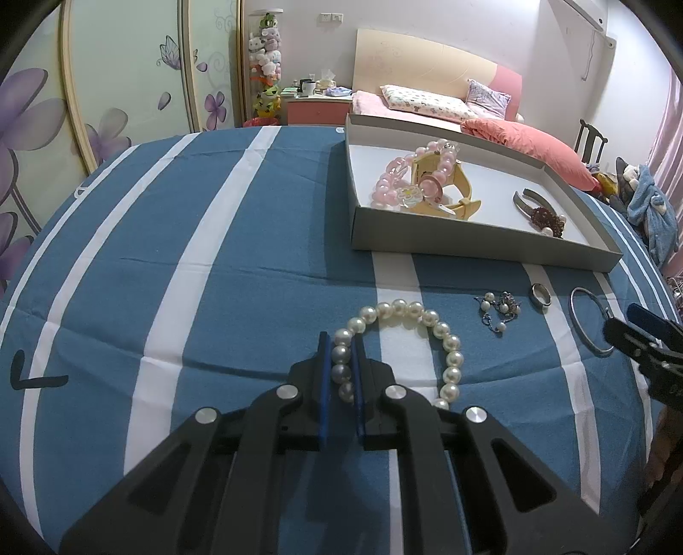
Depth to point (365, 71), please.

1.524 meters

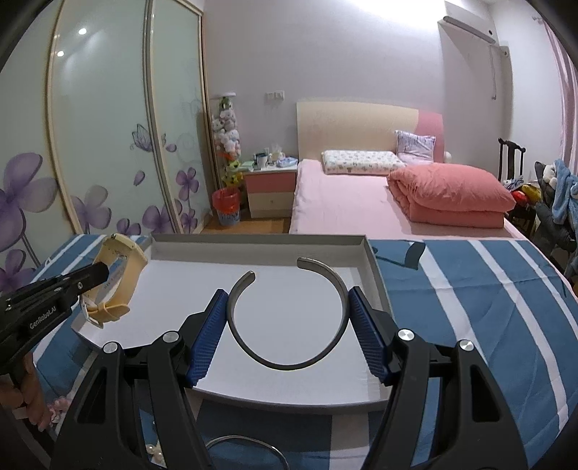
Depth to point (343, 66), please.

1.580 meters

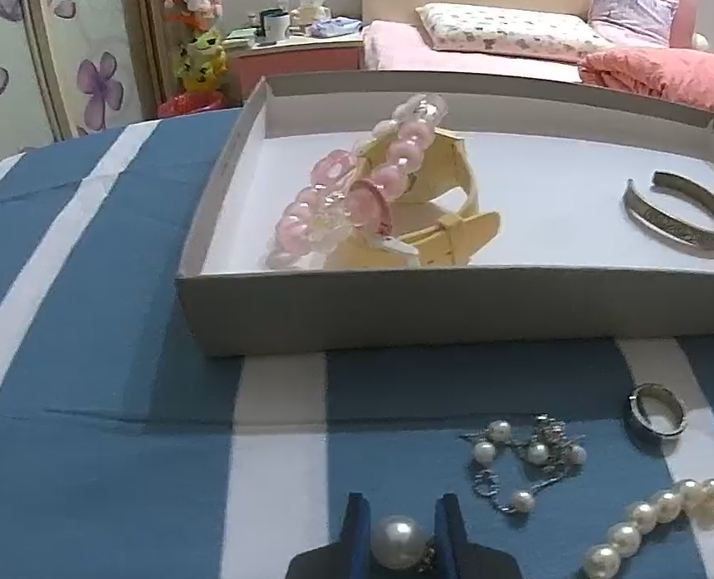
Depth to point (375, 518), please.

0.121 meters

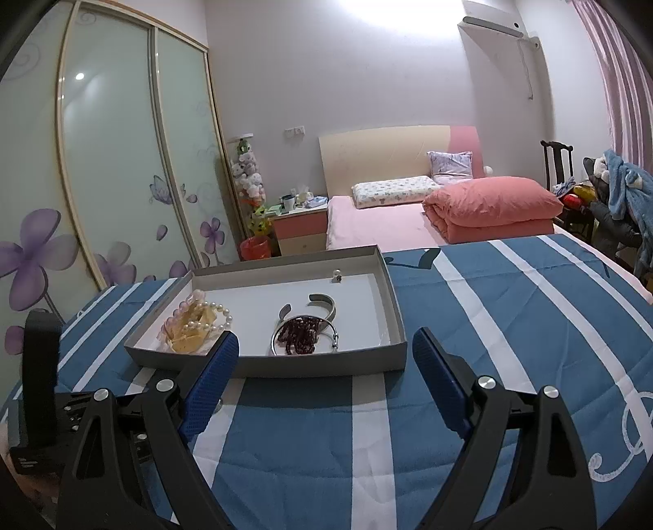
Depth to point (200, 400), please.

0.072 meters

